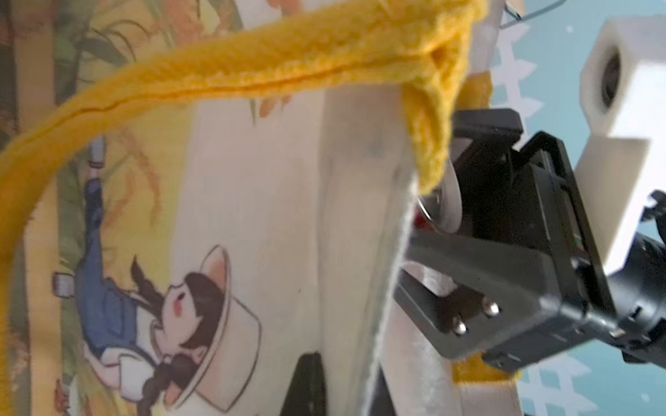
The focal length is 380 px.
Of pixel (542,104) and pixel (376,354), which is a longer way from the camera?
Answer: Pixel (542,104).
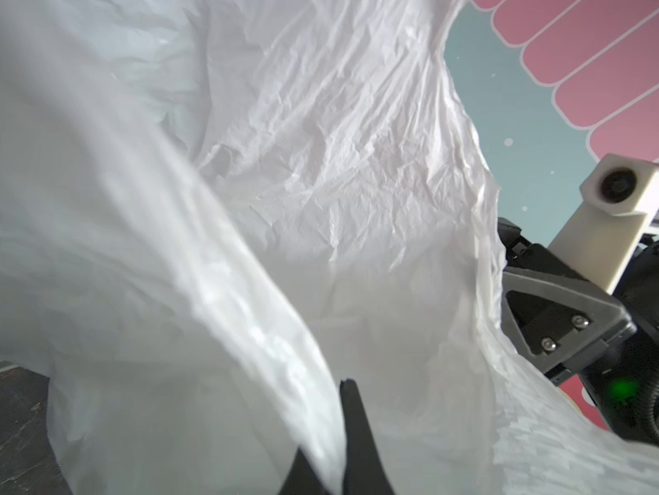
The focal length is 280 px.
Of pixel (604,300) and pixel (616,121), which is a longer way from the camera?
Answer: Pixel (616,121).
